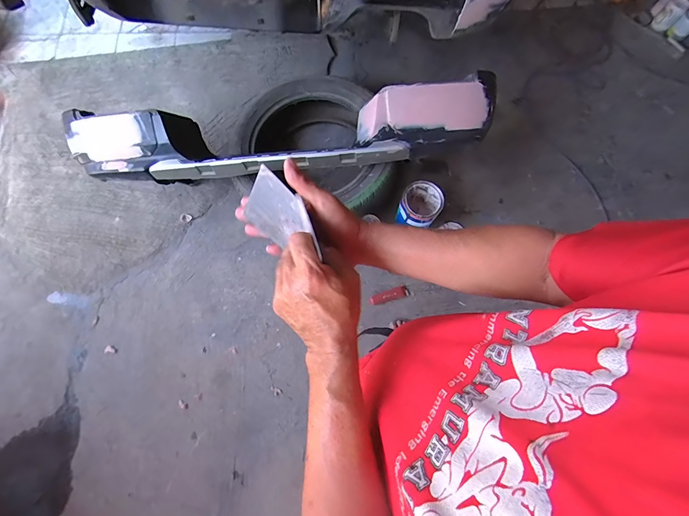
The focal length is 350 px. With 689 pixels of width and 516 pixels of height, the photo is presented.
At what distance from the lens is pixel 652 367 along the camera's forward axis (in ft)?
0.652

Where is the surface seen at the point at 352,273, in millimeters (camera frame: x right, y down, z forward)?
(9, 17, 380)

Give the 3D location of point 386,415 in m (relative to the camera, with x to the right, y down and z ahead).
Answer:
(0.043, 0.161, 0.352)

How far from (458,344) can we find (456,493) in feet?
0.468

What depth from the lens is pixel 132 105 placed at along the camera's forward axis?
2163mm

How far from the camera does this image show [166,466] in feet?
4.764

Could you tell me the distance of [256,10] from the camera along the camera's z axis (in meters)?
1.207

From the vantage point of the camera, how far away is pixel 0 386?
1727 mm

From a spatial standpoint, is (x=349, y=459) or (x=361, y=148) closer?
(x=349, y=459)

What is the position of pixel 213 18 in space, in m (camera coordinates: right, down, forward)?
(-0.468, -0.855, 1.232)

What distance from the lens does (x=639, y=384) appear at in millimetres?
199

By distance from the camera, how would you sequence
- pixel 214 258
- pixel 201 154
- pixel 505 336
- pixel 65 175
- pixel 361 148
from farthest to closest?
pixel 65 175 > pixel 214 258 > pixel 201 154 > pixel 361 148 > pixel 505 336

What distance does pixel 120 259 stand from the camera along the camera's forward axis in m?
1.871

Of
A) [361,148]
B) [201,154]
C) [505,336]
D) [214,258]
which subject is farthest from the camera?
[214,258]

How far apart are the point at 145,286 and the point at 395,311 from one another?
1.281 m

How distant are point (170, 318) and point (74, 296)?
63.8 centimetres

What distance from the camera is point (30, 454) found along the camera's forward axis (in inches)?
63.43

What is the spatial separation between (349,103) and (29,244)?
2017mm

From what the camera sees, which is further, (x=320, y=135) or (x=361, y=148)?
(x=320, y=135)

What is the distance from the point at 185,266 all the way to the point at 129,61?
149.5 centimetres

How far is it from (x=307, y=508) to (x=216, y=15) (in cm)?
147.5

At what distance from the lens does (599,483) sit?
0.569 feet

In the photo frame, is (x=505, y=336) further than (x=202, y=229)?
No
